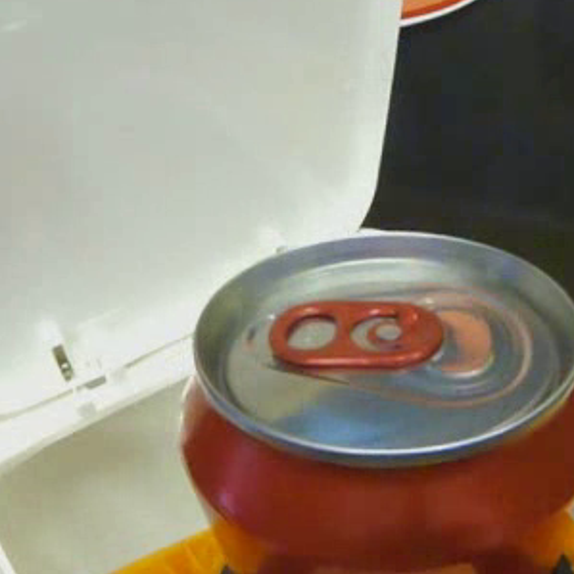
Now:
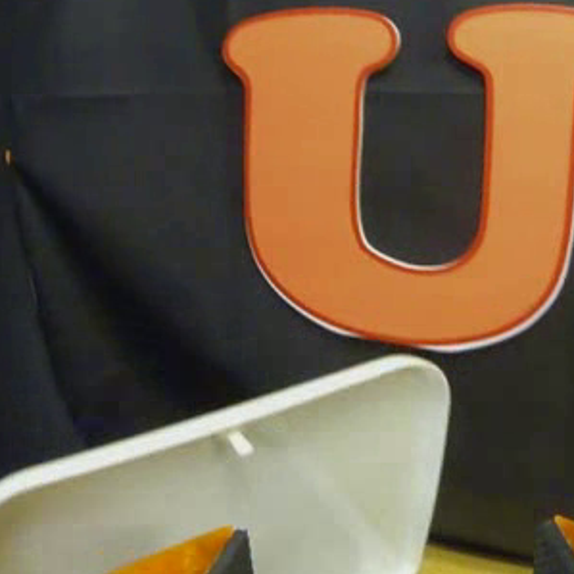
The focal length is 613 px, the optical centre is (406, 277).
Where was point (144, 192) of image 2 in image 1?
out of view
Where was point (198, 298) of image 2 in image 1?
hidden
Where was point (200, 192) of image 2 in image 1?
out of view
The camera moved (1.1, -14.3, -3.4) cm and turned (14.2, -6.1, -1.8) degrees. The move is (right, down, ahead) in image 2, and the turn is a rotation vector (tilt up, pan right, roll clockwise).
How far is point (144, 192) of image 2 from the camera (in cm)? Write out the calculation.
In image 1: out of view, so can't triangulate
Estimated depth: about 50.0 cm
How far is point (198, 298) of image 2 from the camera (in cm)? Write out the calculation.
In image 1: hidden, so can't triangulate
Estimated depth: about 51.2 cm
